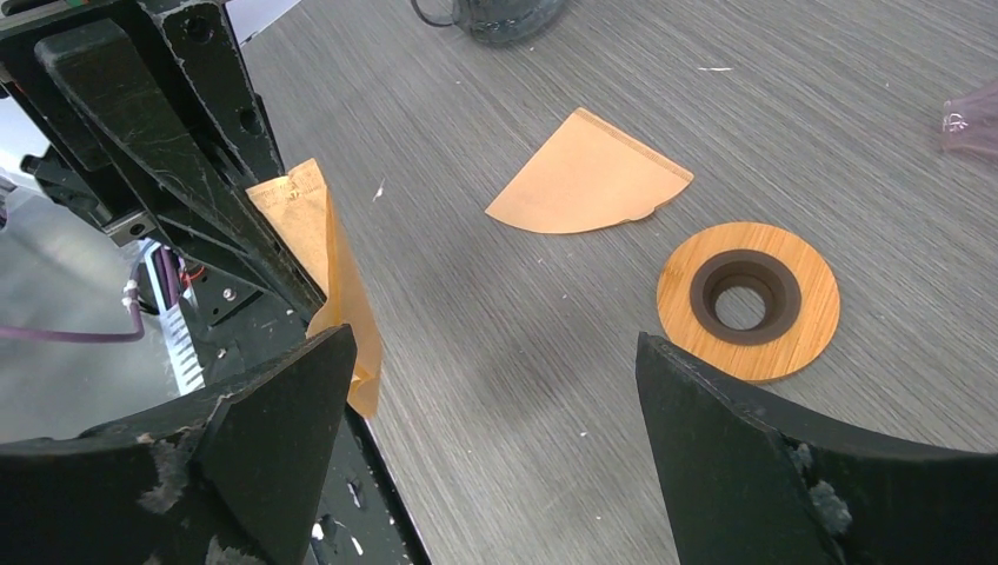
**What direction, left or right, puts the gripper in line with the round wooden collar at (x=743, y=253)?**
right

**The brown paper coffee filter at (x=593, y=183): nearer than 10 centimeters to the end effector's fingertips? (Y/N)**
N

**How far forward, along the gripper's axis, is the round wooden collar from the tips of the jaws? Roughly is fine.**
13 centimeters

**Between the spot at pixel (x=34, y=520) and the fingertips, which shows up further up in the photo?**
the fingertips

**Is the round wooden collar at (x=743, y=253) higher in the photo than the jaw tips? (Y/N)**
Y

